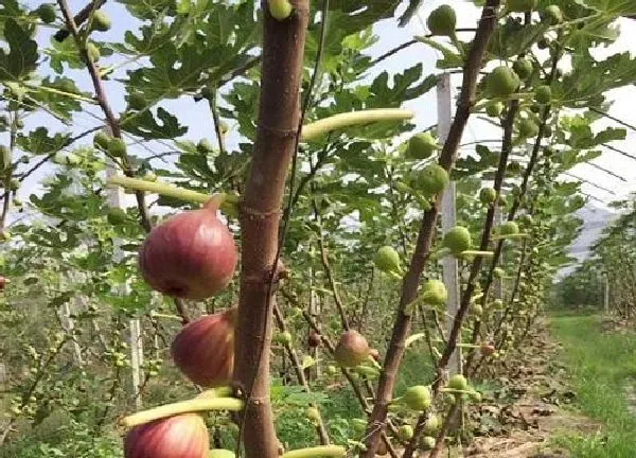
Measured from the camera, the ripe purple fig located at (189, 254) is 0.638 m away.
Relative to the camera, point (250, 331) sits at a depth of 0.636 m.
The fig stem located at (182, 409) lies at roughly 0.644 m from the camera.
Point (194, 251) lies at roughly 0.638 m from the camera.
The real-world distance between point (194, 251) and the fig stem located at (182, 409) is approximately 0.085 m.
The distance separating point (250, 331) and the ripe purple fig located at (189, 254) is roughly 0.052 m.
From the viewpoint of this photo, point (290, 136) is 0.604 m away.
